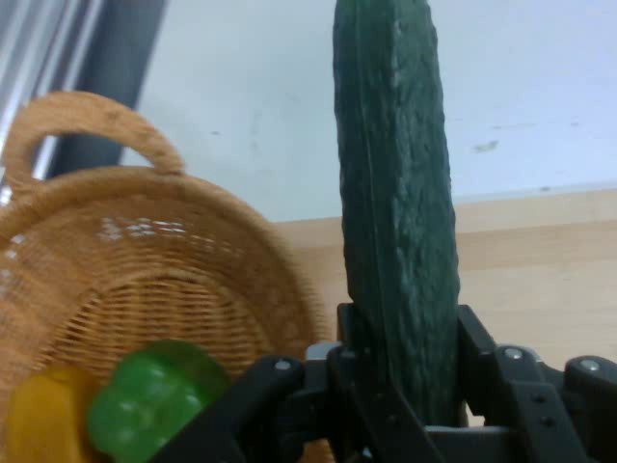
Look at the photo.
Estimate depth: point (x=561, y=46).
About 15.7 inches
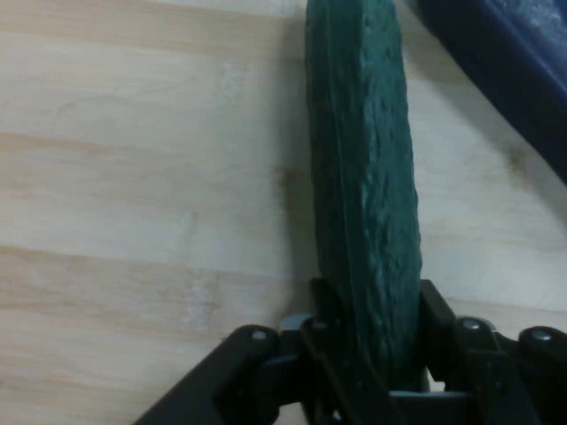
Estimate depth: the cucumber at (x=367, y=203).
About 6.1 inches
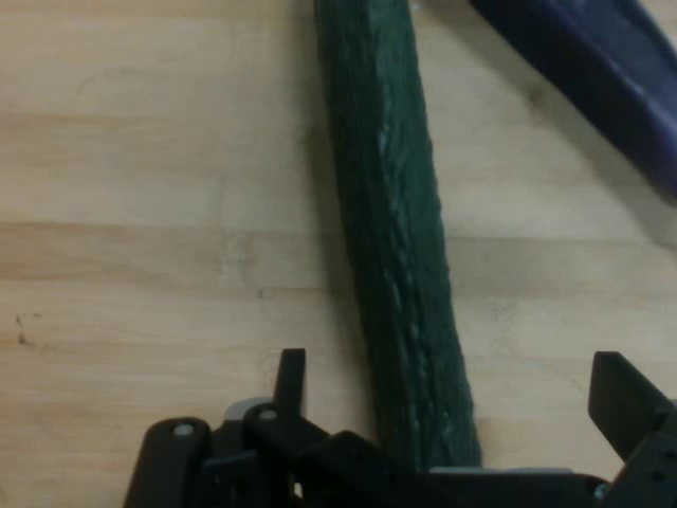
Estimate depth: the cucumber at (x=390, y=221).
About 8.8 inches
